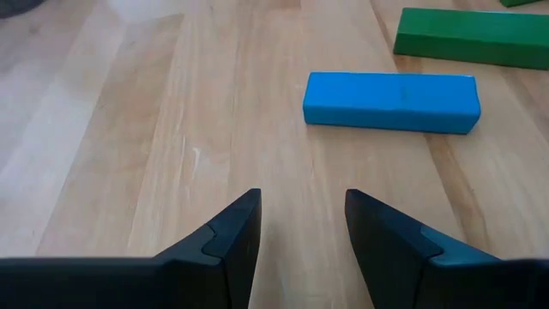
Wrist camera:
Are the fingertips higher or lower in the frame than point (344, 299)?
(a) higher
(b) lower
a
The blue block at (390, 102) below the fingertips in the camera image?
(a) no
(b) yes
a
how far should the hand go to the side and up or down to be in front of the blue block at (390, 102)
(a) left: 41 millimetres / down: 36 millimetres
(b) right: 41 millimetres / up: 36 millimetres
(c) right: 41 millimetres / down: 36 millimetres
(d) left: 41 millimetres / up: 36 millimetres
b
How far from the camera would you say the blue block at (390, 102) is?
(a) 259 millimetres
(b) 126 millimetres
b
